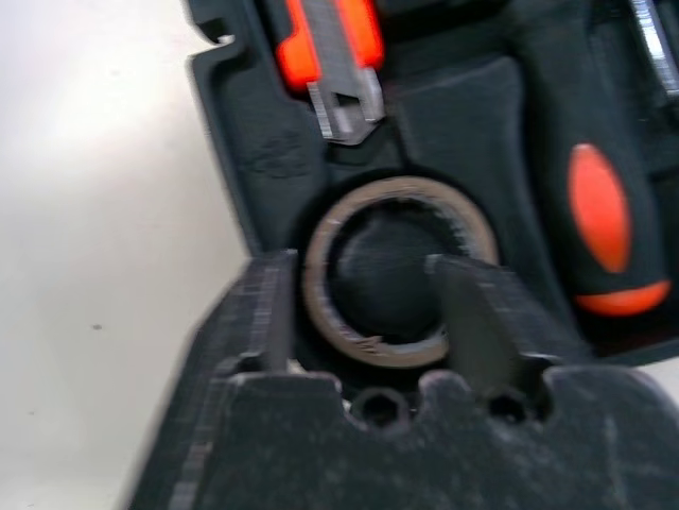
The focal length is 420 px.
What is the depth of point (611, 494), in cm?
4.8
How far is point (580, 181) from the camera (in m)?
0.106
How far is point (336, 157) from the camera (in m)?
0.112
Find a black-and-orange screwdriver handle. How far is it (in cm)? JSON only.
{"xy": [592, 188], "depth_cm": 10.5}
